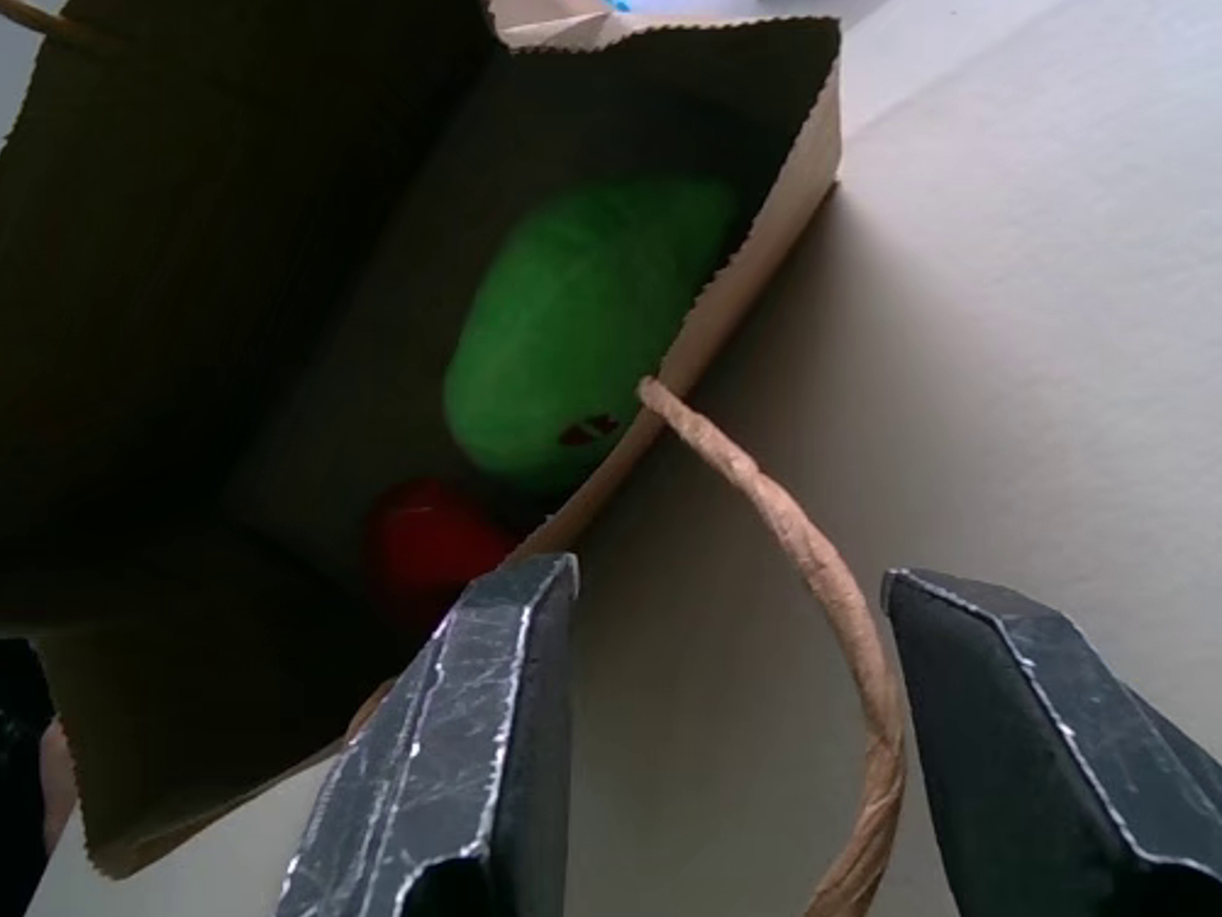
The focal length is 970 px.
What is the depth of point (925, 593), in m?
0.089
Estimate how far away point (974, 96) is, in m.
0.229
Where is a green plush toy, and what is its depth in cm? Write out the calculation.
Position in the image: (576, 347)
Edges: (490, 471), (652, 176)
Apparent span = sqrt((652 - 490)^2 + (471 - 176)^2) = 337 px
Real span ≈ 8.5 cm
Distance = focal length * real span / apparent span = 970 * 8.5 / 337 = 24.5 cm
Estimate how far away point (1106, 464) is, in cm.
16.0
